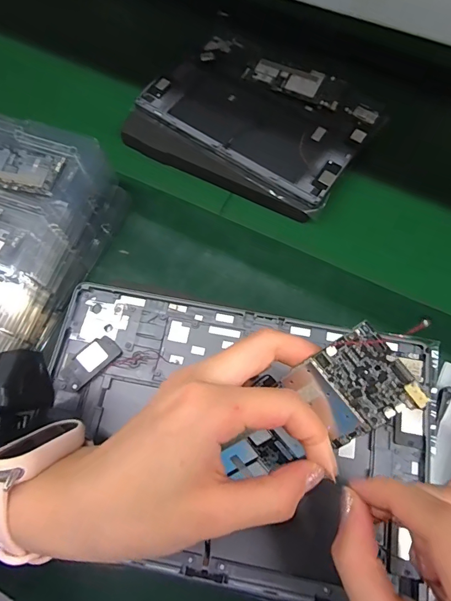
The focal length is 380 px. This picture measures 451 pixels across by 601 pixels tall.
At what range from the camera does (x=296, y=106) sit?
46.1 centimetres

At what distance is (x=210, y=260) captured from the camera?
1.342 feet

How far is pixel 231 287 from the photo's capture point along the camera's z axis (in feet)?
1.299

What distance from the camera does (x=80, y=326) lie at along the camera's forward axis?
0.276 metres

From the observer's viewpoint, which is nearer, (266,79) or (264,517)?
(264,517)

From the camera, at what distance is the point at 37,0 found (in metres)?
0.706

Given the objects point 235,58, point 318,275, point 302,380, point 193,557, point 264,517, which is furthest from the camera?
point 235,58

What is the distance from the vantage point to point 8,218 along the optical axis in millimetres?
367

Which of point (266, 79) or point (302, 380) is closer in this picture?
point (302, 380)

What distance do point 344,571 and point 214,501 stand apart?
62mm

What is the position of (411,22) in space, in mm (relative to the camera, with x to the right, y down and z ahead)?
(207, -310, 427)

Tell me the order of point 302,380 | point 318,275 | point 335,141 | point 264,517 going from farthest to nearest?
1. point 335,141
2. point 318,275
3. point 302,380
4. point 264,517

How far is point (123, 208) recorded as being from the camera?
1.382ft

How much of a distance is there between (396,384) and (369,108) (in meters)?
0.407

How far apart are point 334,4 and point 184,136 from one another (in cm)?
24.1

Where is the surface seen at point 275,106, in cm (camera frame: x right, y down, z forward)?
(6.1, -23.5, 46.4)

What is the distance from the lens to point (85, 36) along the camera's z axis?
777 mm

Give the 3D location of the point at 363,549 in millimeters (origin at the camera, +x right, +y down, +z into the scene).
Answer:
(56, 101, 156)

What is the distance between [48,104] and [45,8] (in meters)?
0.166

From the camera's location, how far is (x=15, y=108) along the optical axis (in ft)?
2.563

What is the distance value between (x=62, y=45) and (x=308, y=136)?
619mm

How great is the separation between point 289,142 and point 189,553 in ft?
1.342
